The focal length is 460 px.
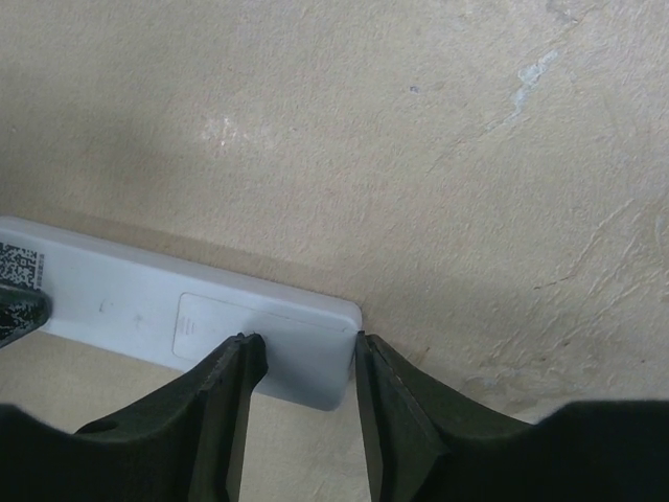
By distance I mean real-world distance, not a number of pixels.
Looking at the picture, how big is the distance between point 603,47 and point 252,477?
0.20 m

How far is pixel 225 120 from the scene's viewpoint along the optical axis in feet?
0.53

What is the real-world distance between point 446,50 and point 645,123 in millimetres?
66

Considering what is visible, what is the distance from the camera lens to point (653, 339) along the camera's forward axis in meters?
0.16

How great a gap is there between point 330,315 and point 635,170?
108mm

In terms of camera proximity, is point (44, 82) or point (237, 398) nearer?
point (237, 398)

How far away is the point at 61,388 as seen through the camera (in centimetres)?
18.7

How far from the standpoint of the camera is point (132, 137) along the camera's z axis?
165 millimetres

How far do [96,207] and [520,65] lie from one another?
0.521 feet

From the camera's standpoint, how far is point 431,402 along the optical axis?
0.289 ft

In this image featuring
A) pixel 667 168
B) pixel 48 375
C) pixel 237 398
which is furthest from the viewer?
pixel 48 375

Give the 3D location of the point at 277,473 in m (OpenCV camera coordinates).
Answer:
(-0.024, 0.091, 0.183)

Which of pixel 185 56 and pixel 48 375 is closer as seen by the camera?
pixel 185 56

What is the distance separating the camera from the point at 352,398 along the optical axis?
173 millimetres

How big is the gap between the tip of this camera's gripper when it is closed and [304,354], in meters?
0.006

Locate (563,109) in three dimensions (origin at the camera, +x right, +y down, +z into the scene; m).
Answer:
(0.073, -0.045, 0.149)

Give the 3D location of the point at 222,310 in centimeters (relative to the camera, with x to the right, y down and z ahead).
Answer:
(-3.8, 2.0, 14.9)

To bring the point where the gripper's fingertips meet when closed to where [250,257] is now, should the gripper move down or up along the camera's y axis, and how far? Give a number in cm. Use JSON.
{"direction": "up", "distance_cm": 2.6}

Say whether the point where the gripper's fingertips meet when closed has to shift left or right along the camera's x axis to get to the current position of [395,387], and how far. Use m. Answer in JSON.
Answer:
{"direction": "right", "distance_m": 0.023}

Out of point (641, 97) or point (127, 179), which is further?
point (127, 179)

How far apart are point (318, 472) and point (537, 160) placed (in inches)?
5.59

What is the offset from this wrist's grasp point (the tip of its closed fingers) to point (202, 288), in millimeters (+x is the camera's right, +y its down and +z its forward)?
(-34, -16, 1)

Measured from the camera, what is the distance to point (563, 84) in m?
0.15

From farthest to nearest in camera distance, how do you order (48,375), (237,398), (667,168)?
(48,375) → (667,168) → (237,398)

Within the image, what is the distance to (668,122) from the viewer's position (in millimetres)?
147

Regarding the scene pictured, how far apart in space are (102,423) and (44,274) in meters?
0.10

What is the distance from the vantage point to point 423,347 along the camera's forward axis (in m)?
0.17
